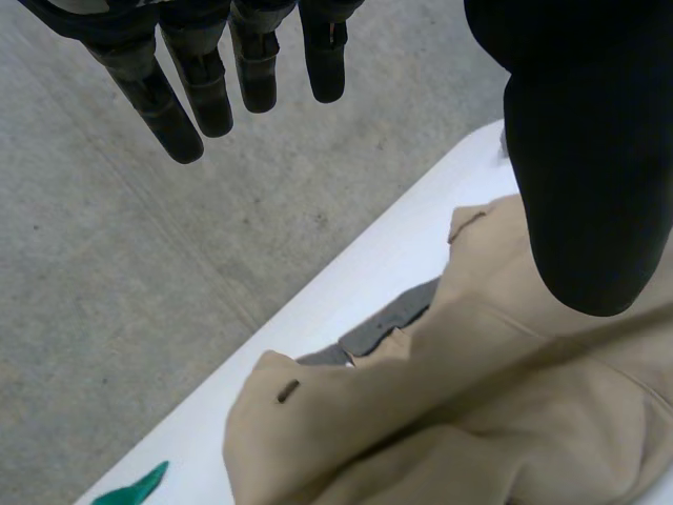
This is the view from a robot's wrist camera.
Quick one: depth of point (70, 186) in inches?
approximately 22.2 inches
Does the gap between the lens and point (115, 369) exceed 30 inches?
no
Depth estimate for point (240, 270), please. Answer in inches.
approximately 26.7 inches
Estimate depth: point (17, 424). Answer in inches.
approximately 20.8 inches
